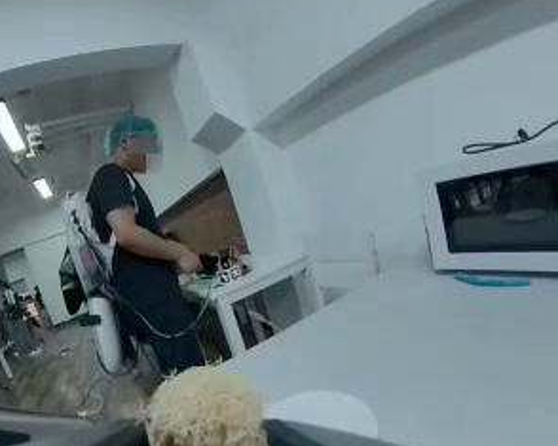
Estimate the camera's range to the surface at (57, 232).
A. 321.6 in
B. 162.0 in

B. 162.0 in

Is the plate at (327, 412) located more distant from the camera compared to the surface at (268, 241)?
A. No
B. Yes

A. No

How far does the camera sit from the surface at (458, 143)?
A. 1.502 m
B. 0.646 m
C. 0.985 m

C. 0.985 m

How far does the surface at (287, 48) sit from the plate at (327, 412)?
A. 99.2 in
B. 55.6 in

B. 55.6 in

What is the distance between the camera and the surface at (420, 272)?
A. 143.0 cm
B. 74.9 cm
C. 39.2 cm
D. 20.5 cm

B. 74.9 cm

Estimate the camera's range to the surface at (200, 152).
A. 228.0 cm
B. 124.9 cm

A. 228.0 cm

